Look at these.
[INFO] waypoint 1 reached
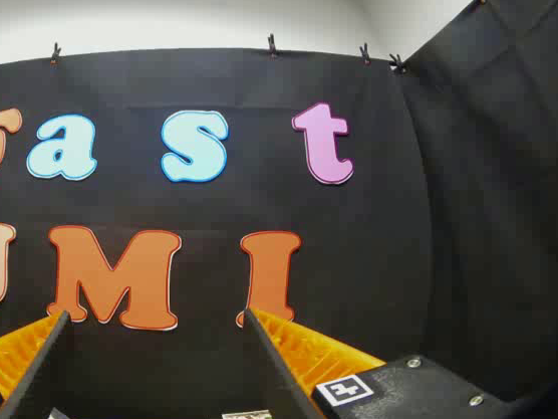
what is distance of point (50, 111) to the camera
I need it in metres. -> 0.841 metres
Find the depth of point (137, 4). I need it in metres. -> 1.826 metres
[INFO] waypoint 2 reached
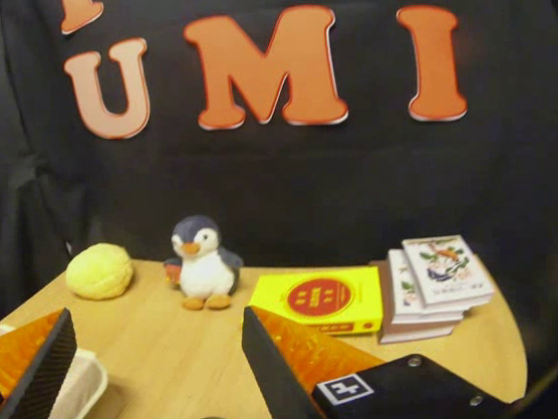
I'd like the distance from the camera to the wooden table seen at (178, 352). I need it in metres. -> 0.556 metres
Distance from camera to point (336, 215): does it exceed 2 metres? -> No
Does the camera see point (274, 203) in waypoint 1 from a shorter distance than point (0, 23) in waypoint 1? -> Yes
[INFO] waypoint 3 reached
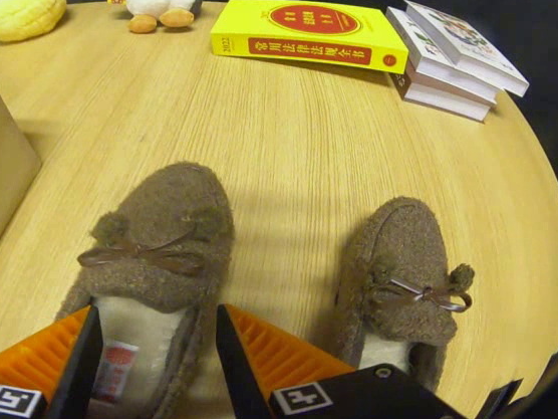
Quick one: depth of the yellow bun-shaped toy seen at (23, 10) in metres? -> 0.321 metres
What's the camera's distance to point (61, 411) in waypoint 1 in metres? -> 0.642 metres
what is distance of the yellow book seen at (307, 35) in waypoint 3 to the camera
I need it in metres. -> 0.371 metres
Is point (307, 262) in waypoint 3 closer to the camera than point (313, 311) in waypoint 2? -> Yes
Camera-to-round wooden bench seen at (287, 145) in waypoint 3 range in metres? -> 0.322 metres
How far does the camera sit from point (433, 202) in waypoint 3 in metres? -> 0.318 metres
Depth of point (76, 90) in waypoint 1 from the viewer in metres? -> 0.878 metres
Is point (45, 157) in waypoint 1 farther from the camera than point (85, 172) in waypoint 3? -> Yes
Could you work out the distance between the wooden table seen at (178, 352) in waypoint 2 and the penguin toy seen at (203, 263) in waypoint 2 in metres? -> 0.222 metres
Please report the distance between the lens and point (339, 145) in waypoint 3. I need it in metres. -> 0.336 metres
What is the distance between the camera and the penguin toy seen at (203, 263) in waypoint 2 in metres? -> 0.681 metres
